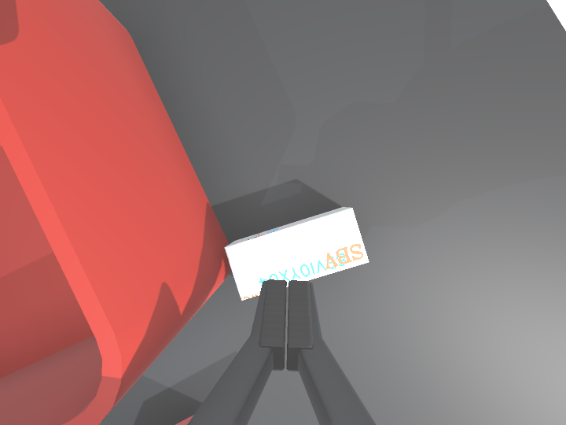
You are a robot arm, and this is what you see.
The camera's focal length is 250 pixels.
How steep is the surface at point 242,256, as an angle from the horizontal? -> 0 deg.
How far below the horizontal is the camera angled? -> 87 deg.
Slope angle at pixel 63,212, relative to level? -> 90 deg.
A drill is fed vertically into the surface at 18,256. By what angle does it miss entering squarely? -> 0 deg.
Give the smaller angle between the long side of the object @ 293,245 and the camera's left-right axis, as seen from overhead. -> 18 deg.
